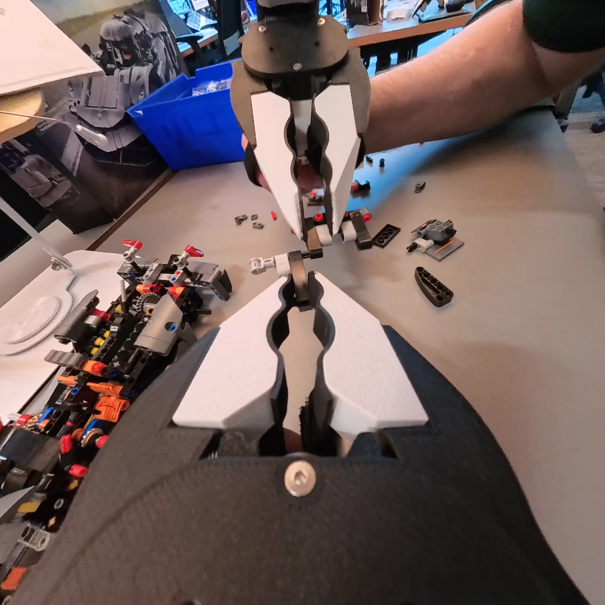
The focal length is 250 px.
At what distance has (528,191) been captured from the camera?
10.37 inches

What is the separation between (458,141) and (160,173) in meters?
0.51

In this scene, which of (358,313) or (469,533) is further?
(358,313)

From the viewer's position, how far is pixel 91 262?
340 mm

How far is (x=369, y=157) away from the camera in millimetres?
366

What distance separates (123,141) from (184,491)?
54.5 centimetres

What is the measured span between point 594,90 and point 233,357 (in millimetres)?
2770

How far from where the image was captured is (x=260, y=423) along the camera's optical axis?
0.230ft

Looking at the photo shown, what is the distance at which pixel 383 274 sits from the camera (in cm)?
23.6

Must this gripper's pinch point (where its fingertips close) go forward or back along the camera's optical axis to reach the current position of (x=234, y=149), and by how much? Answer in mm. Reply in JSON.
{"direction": "forward", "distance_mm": 284}

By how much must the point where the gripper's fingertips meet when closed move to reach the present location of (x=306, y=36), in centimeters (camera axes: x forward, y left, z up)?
(2.0, -0.2, 16.5)

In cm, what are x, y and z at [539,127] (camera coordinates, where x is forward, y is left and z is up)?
(32.8, -30.7, 22.7)

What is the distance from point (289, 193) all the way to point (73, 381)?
0.686ft

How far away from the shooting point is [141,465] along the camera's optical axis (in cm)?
5.5

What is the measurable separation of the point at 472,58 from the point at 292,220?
28.0cm

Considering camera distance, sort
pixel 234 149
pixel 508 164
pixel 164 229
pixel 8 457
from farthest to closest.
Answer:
pixel 234 149 > pixel 164 229 > pixel 508 164 > pixel 8 457

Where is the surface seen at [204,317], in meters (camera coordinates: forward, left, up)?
(0.249, 0.097, -0.015)

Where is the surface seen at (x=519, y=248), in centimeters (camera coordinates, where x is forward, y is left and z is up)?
(22.3, -19.1, 4.8)

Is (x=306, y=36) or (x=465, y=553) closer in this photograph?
(x=465, y=553)

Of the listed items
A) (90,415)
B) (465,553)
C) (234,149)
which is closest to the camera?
(465,553)

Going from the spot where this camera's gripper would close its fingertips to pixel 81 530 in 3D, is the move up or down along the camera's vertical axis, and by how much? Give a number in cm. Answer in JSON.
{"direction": "down", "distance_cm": 5.7}

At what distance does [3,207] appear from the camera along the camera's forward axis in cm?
24.5

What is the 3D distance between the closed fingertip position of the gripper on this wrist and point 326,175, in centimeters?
6.9

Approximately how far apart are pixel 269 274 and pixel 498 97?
0.31 m

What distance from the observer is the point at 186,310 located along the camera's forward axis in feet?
0.76

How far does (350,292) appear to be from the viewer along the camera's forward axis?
23.1cm
